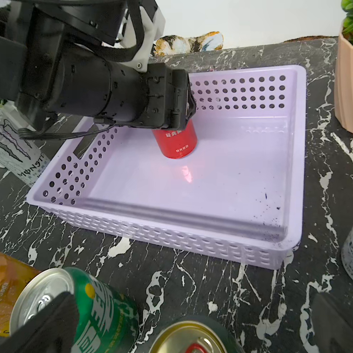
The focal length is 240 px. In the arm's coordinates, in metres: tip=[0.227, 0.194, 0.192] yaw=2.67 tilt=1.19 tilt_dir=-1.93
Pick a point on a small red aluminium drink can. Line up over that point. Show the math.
Small red aluminium drink can: pixel (175, 144)
Where the gripper would land: (227, 335)
Error right in the image ≈ -0.073 m
Error up in the image ≈ 0.247 m
Image right, in the arm's axes = (cos(yaw), sin(yaw)) = (cos(2.67), sin(2.67)) = (-0.891, 0.454)
Image up, in the arm's axes = (-sin(yaw), cos(yaw)) = (-0.454, -0.891)
Move = error right * image right + error up * image up = -0.073 * (-0.891, 0.454) + 0.247 * (-0.454, -0.891) = (-0.047, -0.253) m
New position = tip + move = (0.227, 0.194) + (-0.047, -0.253) = (0.180, -0.059) m
Length of the move = sqrt((-0.047)^2 + (-0.253)^2) = 0.257 m
Lined up before the move (within 0.02 m)? 0.257 >= 0.02, so no
